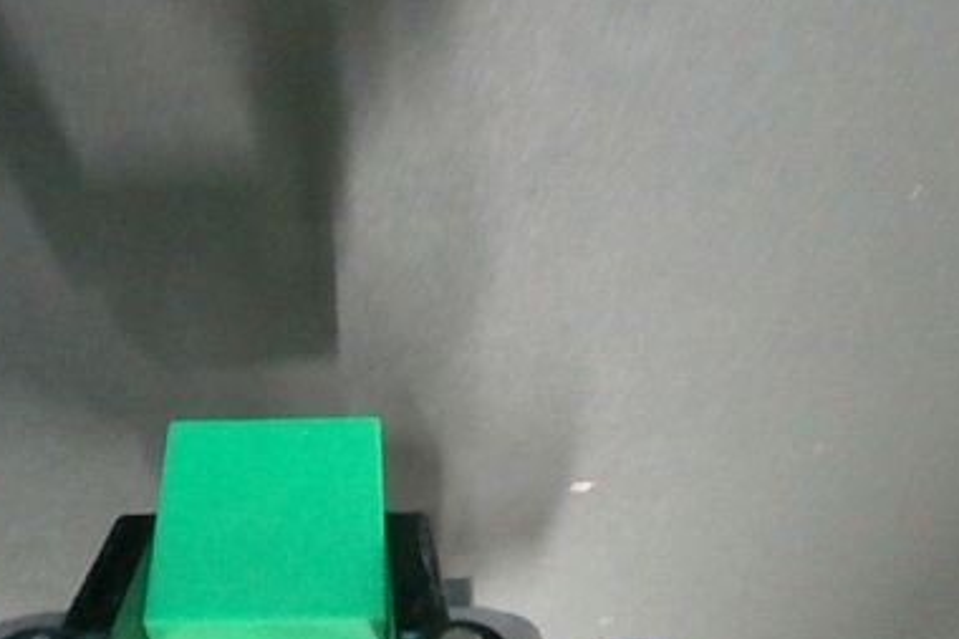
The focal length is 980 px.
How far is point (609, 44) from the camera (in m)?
0.151
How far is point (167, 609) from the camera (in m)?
0.136
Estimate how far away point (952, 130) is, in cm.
16.3
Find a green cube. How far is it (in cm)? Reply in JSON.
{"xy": [268, 574], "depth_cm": 14.0}
